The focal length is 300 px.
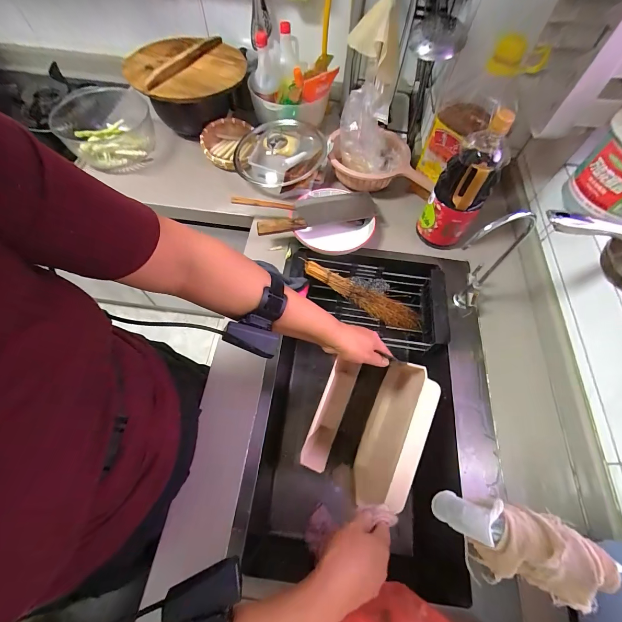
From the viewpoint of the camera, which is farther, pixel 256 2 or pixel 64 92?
pixel 64 92

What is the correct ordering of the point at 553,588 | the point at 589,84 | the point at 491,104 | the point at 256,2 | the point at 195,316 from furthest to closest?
the point at 195,316 → the point at 256,2 → the point at 491,104 → the point at 589,84 → the point at 553,588

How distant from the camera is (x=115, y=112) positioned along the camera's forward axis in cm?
90.1

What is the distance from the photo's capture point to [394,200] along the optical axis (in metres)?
0.81

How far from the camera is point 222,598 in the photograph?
0.917 ft

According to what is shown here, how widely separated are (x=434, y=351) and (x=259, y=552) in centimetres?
56.0

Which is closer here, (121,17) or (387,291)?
(387,291)

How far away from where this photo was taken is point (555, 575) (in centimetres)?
26.1

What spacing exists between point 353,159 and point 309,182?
135 mm

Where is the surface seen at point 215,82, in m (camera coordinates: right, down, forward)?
(-0.255, -0.607, 0.790)

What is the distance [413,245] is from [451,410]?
39.6 cm

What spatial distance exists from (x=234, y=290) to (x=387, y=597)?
0.45 m

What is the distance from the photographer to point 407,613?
369 mm

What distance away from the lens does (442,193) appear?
2.145ft

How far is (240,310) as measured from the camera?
1.252 ft

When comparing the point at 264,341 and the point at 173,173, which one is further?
the point at 173,173

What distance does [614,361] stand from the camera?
1.649 feet

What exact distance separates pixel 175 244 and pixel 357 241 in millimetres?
503

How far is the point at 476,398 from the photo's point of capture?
0.59 metres

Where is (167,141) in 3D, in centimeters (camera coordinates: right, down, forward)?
(-45.4, -53.5, 94.2)

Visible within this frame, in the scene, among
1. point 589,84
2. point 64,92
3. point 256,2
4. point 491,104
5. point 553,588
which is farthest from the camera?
point 64,92

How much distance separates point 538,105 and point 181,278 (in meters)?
0.96

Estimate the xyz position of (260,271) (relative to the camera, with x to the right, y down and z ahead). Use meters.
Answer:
(-0.065, -0.051, 0.382)
